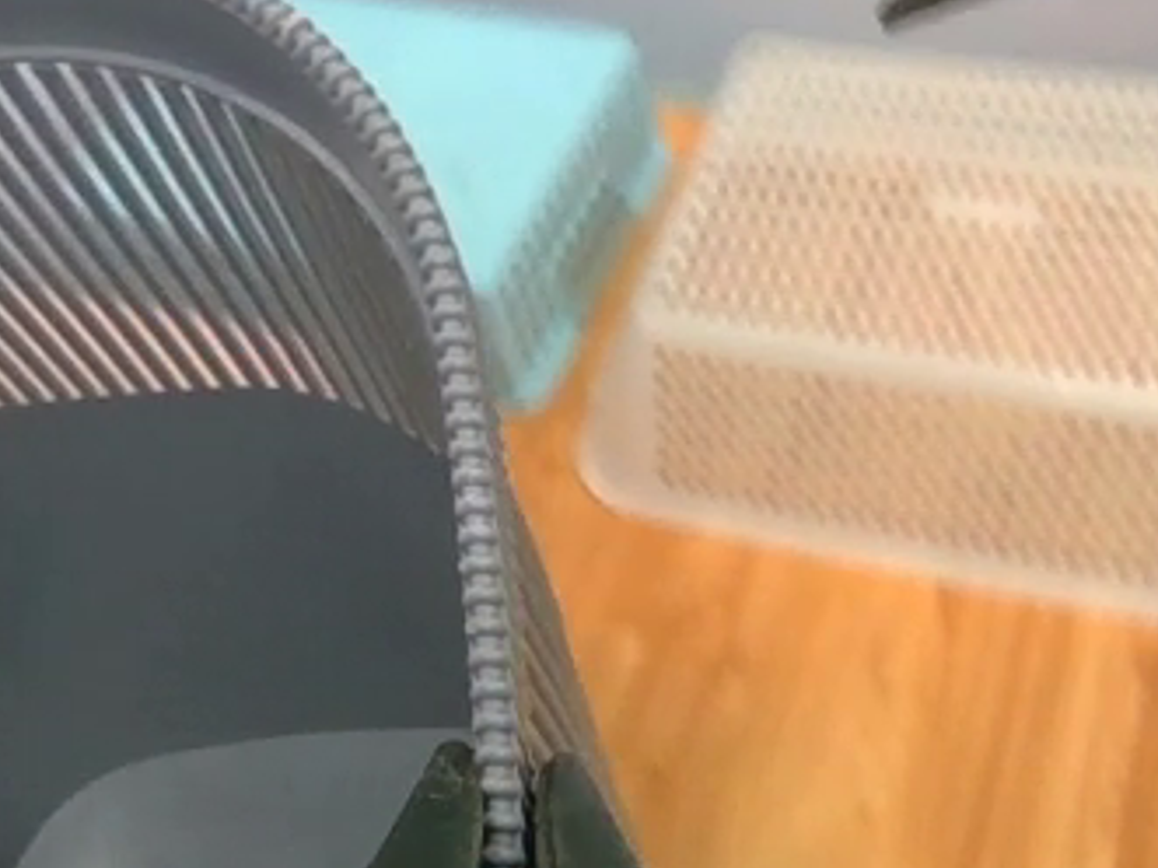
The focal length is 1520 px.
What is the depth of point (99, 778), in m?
0.30
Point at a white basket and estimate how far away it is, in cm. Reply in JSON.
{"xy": [977, 369], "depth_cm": 62.6}
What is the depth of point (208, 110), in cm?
19.4
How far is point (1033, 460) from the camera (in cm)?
63.7
